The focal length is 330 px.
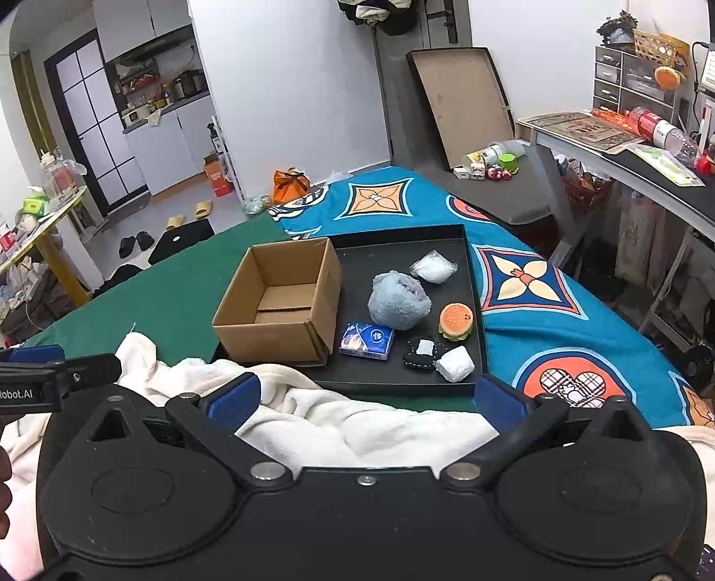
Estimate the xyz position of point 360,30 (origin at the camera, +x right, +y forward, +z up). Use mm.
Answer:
(-35, 1384, 1422)

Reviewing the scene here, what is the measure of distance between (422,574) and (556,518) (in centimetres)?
2.4

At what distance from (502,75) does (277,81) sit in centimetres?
111.5

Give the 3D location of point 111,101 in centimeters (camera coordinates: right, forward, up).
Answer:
(-238.7, 200.8, 179.1)

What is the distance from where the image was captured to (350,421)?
0.39 metres

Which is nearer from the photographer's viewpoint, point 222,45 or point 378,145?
point 222,45

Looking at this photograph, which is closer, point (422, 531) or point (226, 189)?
point (422, 531)

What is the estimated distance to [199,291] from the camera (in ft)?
2.24

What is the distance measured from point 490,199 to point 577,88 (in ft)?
1.57

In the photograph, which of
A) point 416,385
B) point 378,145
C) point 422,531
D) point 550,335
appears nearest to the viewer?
point 422,531

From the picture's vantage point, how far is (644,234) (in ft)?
1.90

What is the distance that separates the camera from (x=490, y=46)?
88.3cm

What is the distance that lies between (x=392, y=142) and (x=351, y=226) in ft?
4.50

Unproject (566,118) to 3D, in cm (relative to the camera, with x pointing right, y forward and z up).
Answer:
(40.7, 52.2, 35.9)

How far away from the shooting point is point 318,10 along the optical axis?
4.047ft

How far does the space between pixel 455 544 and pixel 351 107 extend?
1.97m

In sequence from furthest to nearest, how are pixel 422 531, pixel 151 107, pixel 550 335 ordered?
pixel 151 107, pixel 550 335, pixel 422 531

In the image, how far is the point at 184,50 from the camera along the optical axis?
2.07m

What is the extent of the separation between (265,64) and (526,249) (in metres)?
1.55

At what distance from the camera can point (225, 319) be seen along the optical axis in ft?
1.53

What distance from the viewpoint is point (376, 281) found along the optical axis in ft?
1.67

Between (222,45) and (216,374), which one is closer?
(216,374)

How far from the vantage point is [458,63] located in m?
0.89
